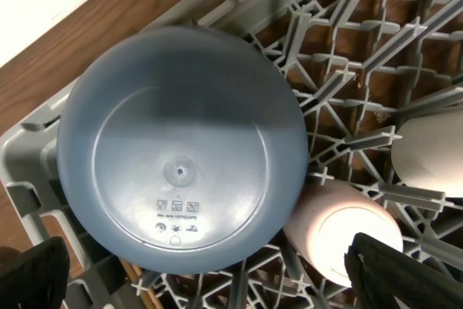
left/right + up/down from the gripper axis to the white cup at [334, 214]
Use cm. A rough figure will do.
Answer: 8 centimetres right, 4 centimetres down
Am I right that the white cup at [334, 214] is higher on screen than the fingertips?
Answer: yes
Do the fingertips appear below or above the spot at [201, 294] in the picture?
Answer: above
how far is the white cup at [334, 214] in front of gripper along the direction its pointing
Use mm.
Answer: 76 millimetres
